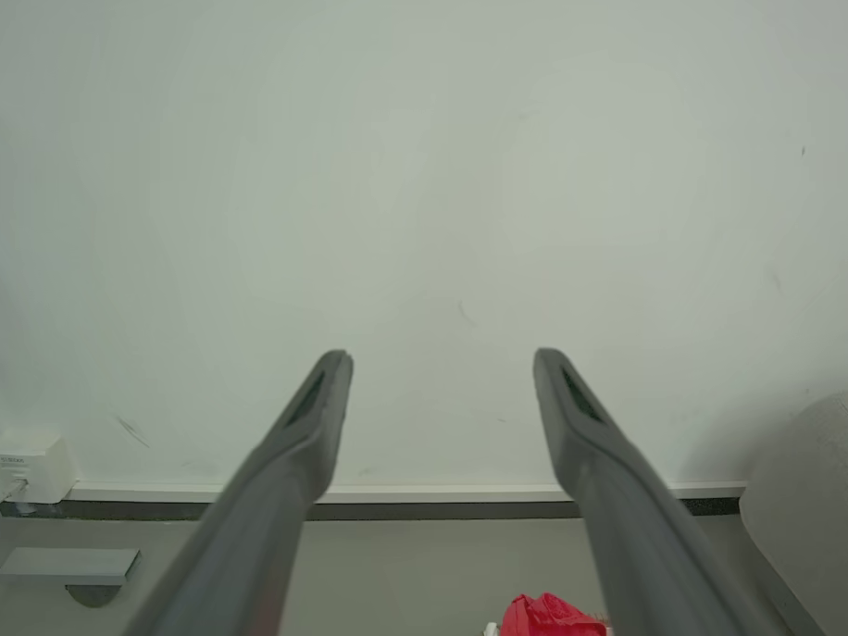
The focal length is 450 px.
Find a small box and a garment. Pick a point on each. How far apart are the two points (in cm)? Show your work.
Small box: at (29, 456), depth ≈ 60.6 cm
Garment: at (543, 618), depth ≈ 43.8 cm
Offset in the image plane ≈ 68.1 cm
Depth offset = 60.6 - 43.8 = 16.8 cm
Distance = √(offset in the image plane² + depth offset²) = √(68.1² + 16.8²) = 70.1 cm
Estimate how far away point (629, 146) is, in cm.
52.9
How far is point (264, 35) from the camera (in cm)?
46.2
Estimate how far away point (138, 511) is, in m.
0.70
